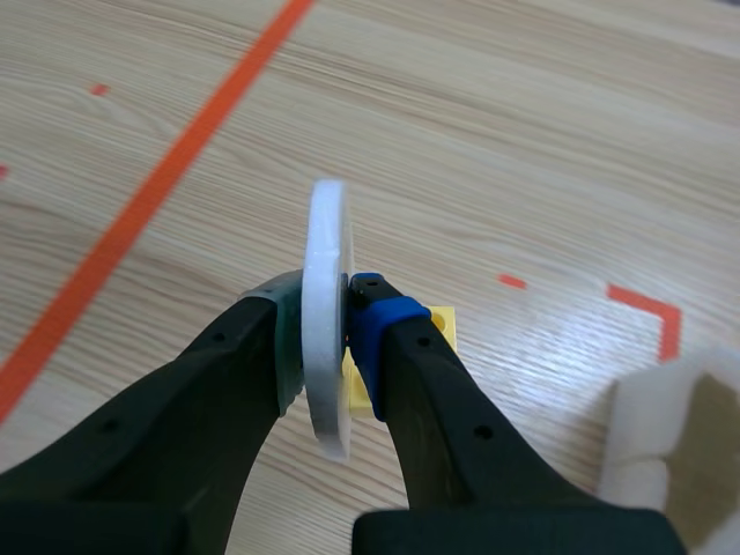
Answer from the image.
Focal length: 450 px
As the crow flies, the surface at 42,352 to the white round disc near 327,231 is 214 mm.
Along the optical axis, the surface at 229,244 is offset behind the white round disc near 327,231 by 163 mm.
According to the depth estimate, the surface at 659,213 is 288 mm from the camera.
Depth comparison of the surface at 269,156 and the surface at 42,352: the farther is the surface at 269,156.
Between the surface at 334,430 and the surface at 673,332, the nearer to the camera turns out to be the surface at 334,430.
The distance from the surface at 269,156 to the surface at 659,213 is 254 mm.
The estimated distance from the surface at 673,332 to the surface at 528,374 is 91 mm.
